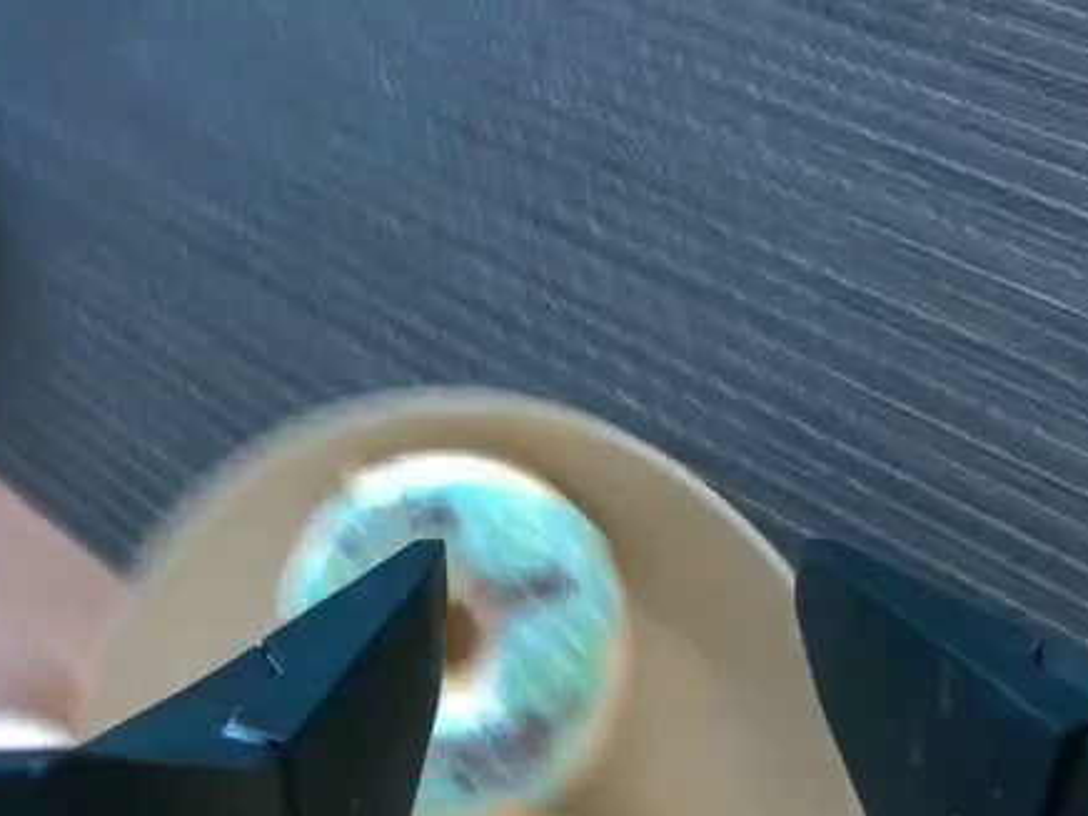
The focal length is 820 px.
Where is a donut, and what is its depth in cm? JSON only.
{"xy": [535, 620], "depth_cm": 17.8}
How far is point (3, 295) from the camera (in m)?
0.274
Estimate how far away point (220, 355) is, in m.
0.245
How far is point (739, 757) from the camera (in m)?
0.187
